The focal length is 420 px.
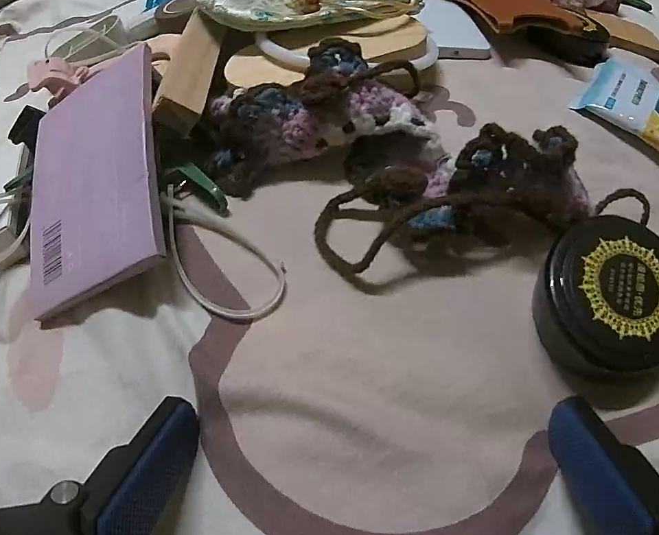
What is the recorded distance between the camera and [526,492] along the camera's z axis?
0.279ft

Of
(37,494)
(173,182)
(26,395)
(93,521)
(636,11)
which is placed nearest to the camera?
(93,521)

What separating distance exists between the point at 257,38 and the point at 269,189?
71 mm

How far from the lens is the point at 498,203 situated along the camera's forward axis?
0.11 m

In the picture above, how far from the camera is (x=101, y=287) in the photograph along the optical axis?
120 millimetres

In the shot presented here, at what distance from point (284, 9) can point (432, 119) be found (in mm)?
84

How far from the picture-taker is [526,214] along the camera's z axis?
4.60 inches

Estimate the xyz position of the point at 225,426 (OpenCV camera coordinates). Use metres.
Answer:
(-0.028, 0.041, 0.102)

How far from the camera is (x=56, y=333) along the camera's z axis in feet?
0.41

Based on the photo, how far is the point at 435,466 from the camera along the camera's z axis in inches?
3.61

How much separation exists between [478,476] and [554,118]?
0.14 metres

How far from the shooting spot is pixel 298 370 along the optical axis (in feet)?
0.36

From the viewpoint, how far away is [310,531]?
0.09 m

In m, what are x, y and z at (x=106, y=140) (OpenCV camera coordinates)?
(-0.080, -0.045, 0.131)

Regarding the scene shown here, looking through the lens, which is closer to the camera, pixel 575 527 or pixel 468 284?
pixel 575 527

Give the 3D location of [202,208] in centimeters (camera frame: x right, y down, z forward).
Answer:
(-4.5, -2.1, 14.5)

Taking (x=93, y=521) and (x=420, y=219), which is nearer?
(x=93, y=521)

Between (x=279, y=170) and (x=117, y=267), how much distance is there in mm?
68

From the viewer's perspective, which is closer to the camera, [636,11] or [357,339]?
[357,339]

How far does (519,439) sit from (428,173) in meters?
0.09

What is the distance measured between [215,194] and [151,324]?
0.05 metres

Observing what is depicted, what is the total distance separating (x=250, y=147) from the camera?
5.65 inches

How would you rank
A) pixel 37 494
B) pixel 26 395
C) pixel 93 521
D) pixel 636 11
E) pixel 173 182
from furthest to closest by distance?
pixel 636 11 → pixel 173 182 → pixel 26 395 → pixel 37 494 → pixel 93 521
